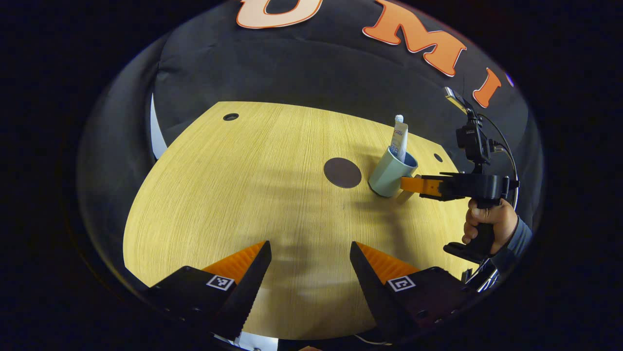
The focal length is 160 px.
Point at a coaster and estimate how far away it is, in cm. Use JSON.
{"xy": [343, 172], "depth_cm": 32.7}
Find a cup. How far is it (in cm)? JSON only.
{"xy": [389, 173], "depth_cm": 26.1}
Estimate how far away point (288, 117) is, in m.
0.44
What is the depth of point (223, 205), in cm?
23.3
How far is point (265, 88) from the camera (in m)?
0.43
